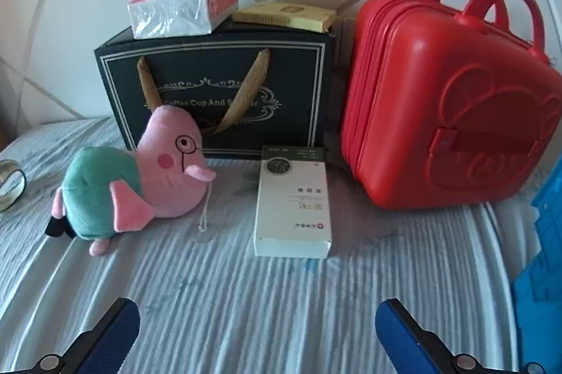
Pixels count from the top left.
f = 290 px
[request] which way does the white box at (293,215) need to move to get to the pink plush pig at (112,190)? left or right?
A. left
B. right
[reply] A
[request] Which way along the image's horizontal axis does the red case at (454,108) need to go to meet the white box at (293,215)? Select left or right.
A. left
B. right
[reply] A
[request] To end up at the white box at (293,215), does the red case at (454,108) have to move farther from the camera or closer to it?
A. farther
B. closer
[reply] A
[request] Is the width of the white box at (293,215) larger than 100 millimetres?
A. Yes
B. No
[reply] B
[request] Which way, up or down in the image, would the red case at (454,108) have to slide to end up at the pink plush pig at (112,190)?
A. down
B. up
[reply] A
